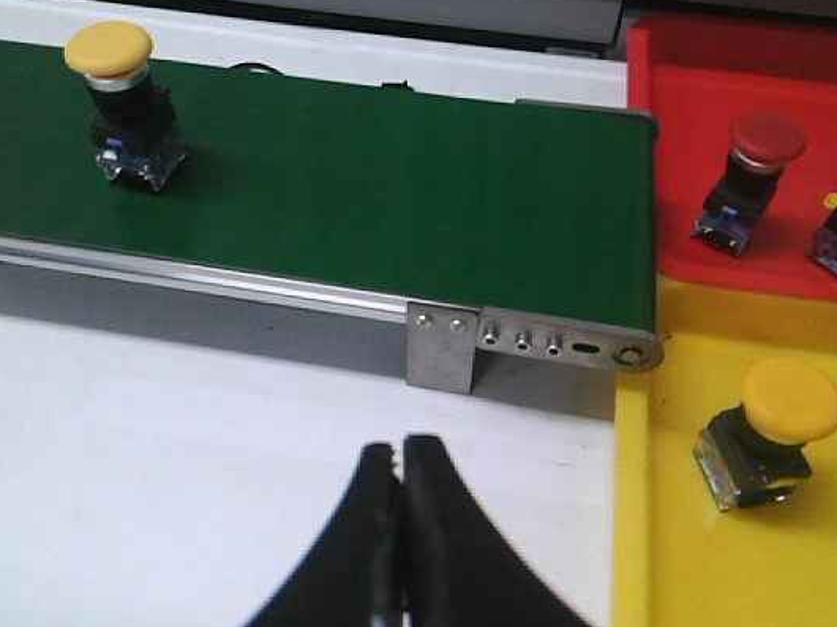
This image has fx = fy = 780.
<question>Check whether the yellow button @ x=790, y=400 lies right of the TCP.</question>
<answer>Yes</answer>
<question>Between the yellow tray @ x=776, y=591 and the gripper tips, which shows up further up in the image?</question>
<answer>The gripper tips</answer>
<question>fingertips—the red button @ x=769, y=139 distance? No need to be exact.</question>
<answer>Roughly 14 inches</answer>
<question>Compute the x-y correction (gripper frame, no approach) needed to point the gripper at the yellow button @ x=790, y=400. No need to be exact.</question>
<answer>Right: 6 inches / down: 3 inches</answer>
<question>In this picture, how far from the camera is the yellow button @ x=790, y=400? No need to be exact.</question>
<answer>Roughly 12 inches</answer>
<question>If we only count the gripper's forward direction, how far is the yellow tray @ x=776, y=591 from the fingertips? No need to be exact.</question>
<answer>Roughly 7 inches</answer>
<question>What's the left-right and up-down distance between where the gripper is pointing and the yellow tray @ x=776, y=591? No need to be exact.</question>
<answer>Right: 6 inches / down: 6 inches</answer>
